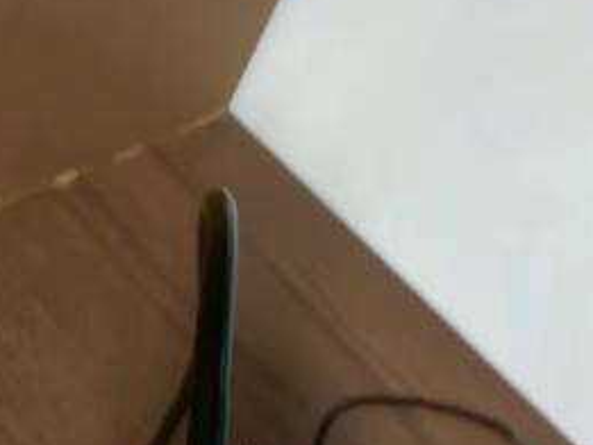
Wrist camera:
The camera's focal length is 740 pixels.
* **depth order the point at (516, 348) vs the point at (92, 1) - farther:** The point at (516, 348)
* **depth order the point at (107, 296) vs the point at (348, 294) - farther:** The point at (348, 294)
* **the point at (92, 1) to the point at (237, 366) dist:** 20.6 centimeters
